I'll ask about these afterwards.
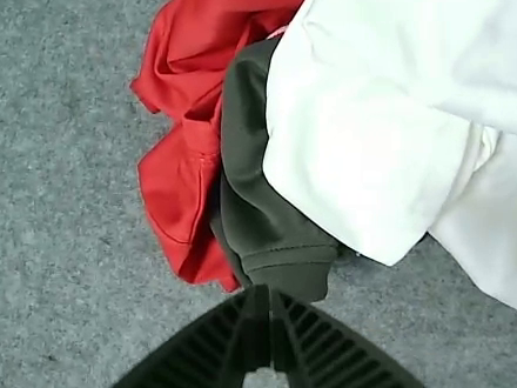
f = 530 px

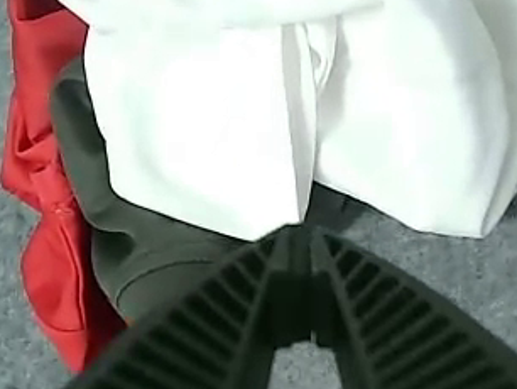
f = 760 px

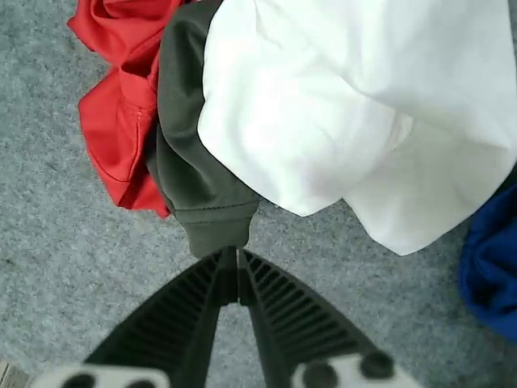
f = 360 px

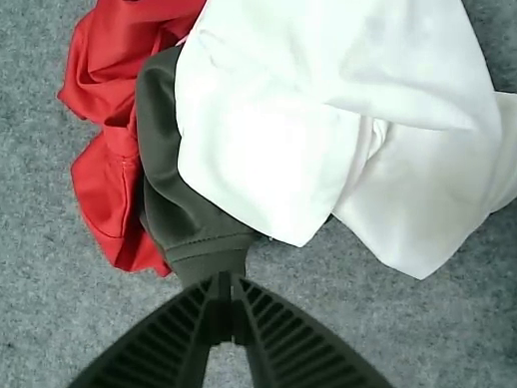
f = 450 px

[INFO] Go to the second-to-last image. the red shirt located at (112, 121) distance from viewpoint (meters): 0.22
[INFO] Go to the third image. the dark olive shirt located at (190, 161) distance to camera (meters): 0.19
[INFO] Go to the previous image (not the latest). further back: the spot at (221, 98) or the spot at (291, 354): spot at (221, 98)
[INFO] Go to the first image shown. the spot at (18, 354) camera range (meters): 0.35
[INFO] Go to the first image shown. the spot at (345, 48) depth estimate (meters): 0.19
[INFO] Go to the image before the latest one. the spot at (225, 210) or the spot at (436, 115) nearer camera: spot at (436, 115)
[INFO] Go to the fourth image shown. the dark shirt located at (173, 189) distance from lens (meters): 0.23
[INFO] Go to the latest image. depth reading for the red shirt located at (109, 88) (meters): 0.27
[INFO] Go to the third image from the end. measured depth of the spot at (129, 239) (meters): 0.29
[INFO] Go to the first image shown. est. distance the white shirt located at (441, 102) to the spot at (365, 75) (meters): 0.03
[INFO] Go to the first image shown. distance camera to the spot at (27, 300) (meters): 0.35
